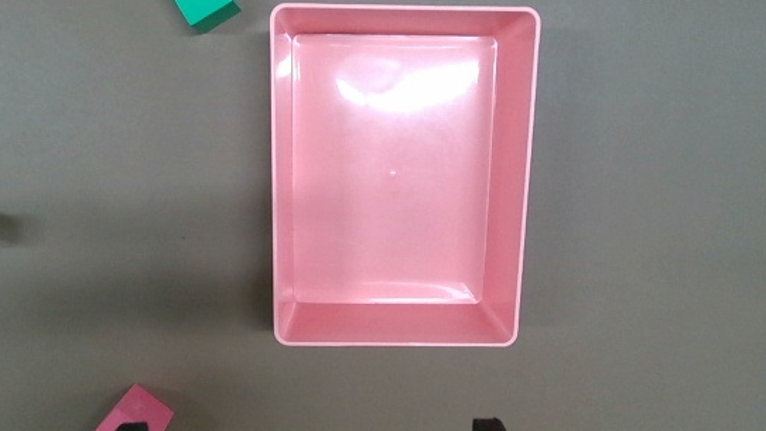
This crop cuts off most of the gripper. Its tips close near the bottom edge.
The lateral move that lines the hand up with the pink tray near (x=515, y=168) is 179mm to the right.
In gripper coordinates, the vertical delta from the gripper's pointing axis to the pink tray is 74mm up.
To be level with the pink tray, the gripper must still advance 385mm.
